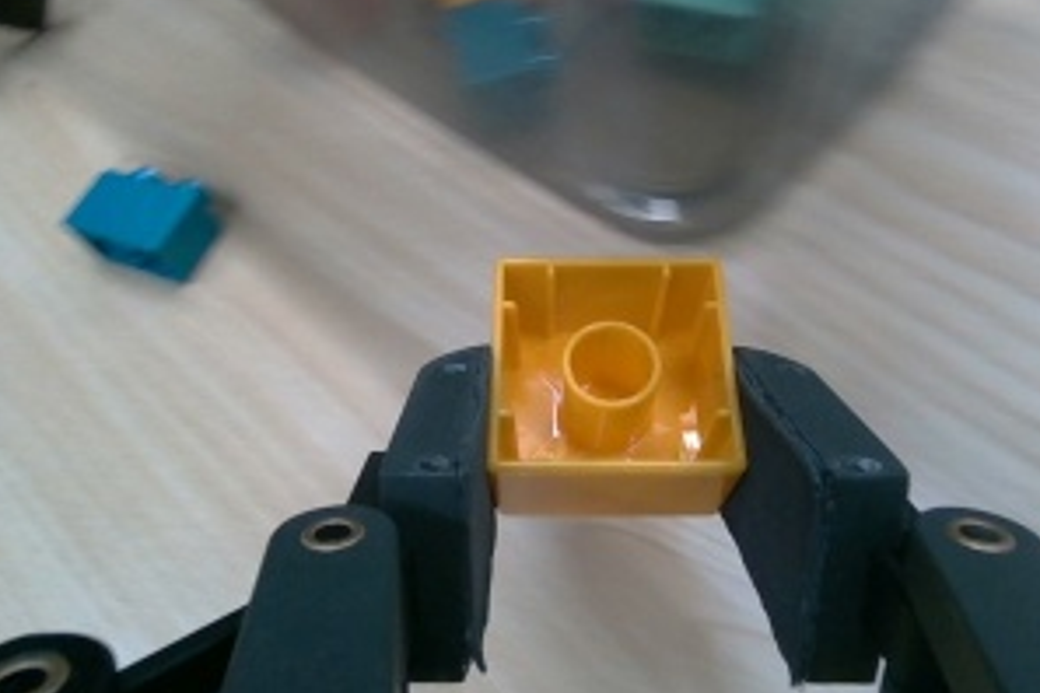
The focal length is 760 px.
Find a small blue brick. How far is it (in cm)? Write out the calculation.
Position in the image: (141, 218)
Opposite edges: (81, 196), (214, 240)
Span in pixels = √((214 − 81)² + (240 − 196)²) = 140 px
Physical span ≈ 3.5 cm
Depth = focal length × physical span ÷ span in pixels = 760 × 3.5 ÷ 140 = 19.0 cm
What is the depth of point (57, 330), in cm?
19.5
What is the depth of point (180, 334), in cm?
18.7
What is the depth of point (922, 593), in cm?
6.5
